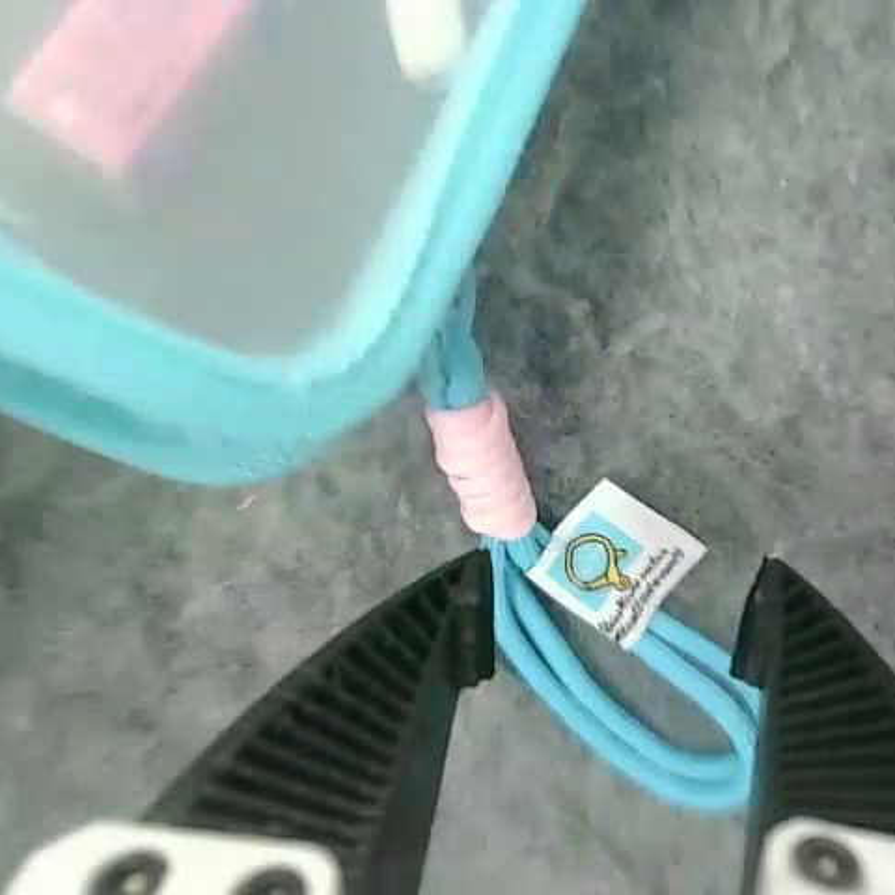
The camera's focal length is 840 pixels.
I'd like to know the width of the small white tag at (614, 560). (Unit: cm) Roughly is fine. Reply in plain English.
From the image, the width of the small white tag at (614, 560) is estimated at 3 cm.
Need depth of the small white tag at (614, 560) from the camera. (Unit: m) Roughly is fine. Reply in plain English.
The small white tag at (614, 560) lies at roughly 0.19 m from the camera.
